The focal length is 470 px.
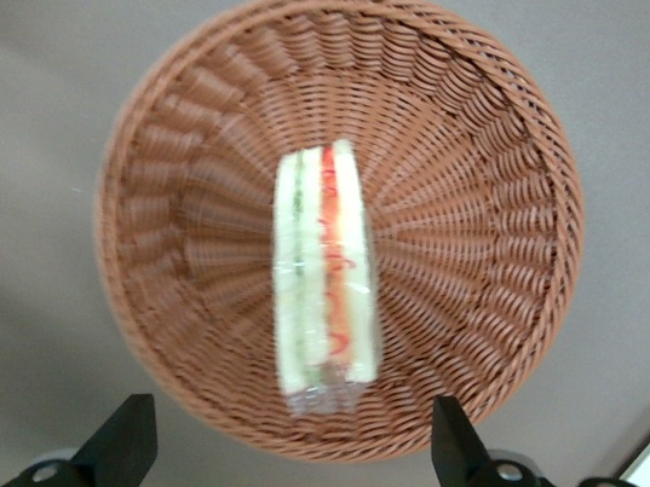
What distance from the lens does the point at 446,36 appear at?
0.251 meters

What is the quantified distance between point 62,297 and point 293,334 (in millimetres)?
226

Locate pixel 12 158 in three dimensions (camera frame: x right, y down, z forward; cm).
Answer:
(-22.3, -6.0, 33.8)

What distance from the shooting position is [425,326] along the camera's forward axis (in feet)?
1.085

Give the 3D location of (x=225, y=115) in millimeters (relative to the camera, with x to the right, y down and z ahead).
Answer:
(-65, -84, 311)

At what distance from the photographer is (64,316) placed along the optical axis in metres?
0.361

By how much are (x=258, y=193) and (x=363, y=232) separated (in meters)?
0.099

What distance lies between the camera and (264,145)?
316mm

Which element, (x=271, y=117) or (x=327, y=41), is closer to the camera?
(x=327, y=41)

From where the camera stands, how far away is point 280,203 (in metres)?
0.271

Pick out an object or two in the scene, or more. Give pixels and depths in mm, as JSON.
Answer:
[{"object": "sandwich", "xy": [325, 280], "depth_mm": 239}]

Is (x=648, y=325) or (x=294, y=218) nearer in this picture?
(x=294, y=218)

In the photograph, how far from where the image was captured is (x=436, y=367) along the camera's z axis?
0.325 metres

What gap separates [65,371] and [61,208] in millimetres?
131

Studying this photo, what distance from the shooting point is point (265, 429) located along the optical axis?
31.5 cm

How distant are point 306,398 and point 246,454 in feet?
0.625

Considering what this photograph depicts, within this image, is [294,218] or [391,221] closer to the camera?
[294,218]

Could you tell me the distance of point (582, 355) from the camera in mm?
341
